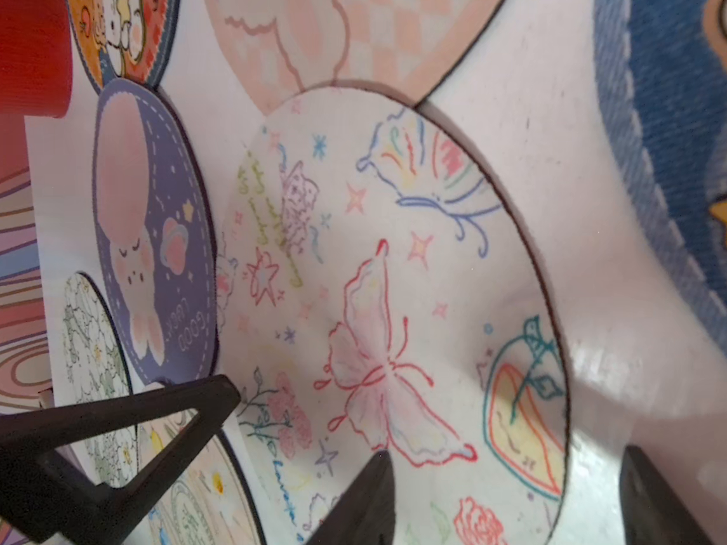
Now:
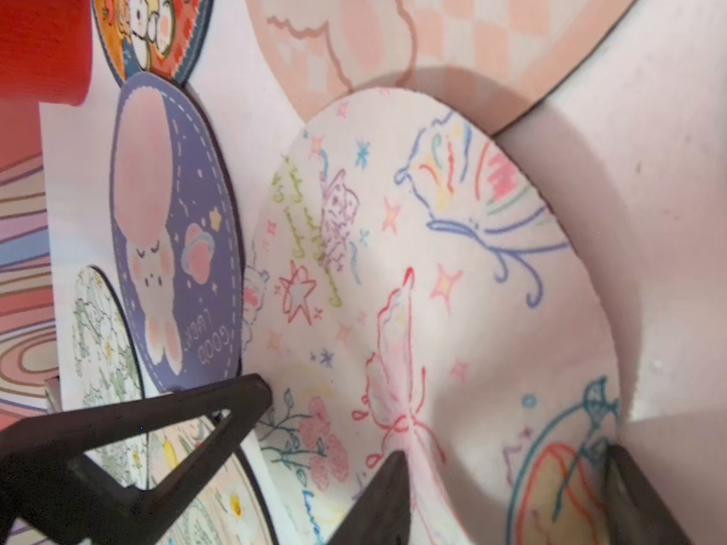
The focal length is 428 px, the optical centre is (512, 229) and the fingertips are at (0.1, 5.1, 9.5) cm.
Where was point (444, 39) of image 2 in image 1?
[370, 25]
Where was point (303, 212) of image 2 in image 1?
[265, 202]
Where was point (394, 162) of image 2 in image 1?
[354, 152]
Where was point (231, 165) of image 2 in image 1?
[200, 158]
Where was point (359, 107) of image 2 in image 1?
[312, 104]
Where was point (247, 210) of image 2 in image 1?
[217, 202]
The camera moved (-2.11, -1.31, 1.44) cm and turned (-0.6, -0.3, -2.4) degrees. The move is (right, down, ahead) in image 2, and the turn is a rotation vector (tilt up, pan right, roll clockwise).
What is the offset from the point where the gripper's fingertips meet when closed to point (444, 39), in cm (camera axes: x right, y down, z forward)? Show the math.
Match in image 1: (370, 25)
Lens distortion: small
Corrected for the turn = (370, 25) rotated by (0.6, 0.3, 2.4) degrees = (381, 14)
Disparity in x = 381 - 444 = -63 px
Pixels from centre = 381 - 512 = -131 px
Depth = (focal length × move right - pixels from centre × move ahead) / disparity = (428 × (-2.11) - (-131) × 1.44) / (-63) = (-903.08 - (-188.64)) / (-63) = -714.44 / (-63) = 11.3 cm
Right of the camera ≈ -1.8 cm
Down from the camera ≈ -4.7 cm
Offset = (right, down, depth) - fingertips = (-1.8, -4.7, 11.3) - (0.1, 5.1, 9.5) = (-1.9, -9.8, 1.8) cm
Would the fingertips close on that exact spot? no
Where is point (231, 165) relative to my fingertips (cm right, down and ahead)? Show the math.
Match in image 1: (200, 158)
Lens distortion: small
Corrected for the turn = (200, 158) rotated by (0.6, 0.3, 2.4) degrees = (206, 141)
Disparity in x = 206 - 231 = -25 px
Pixels from centre = 206 - 512 = -306 px
Depth = (focal length × move right - pixels from centre × move ahead) / disparity = (428 × (-2.11) - (-306) × 1.44) / (-25) = (-903.08 - (-440.64)) / (-25) = -462.44 / (-25) = 18.5 cm
Right of the camera ≈ -12.1 cm
Down from the camera ≈ -2.6 cm
Offset = (right, down, depth) - fingertips = (-12.1, -2.6, 18.5) - (0.1, 5.1, 9.5) = (-12.2, -7.7, 9.0) cm
Would the fingertips close on that exact spot? no
